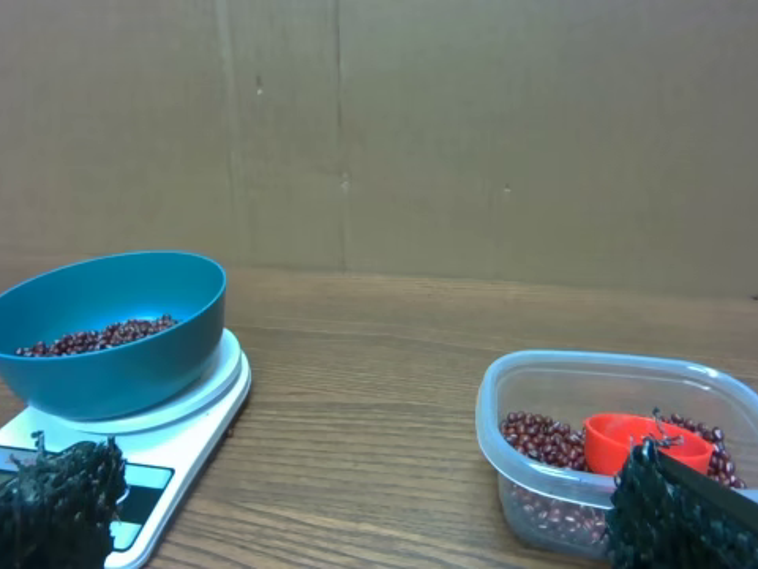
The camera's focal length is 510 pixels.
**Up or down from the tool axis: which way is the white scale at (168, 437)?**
To aim directly at the white scale at (168, 437), the end effector must shift, in its own frame, down.

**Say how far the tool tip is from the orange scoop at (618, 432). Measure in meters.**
approx 0.261 m

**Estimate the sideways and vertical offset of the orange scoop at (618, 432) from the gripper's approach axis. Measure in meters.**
Move the gripper 0.145 m to the right and 0.137 m down.

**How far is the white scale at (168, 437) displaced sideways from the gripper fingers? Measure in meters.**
Around 0.141 m to the left.

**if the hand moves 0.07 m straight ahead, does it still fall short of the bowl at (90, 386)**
Yep

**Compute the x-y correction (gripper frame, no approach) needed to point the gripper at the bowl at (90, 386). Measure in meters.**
The in-plane displacement from the gripper axis to the bowl at (90, 386) amounts to 0.173 m to the left and 0.115 m down.

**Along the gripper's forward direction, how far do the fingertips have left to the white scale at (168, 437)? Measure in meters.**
Approximately 0.199 m.

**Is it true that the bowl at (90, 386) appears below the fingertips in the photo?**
Nope.

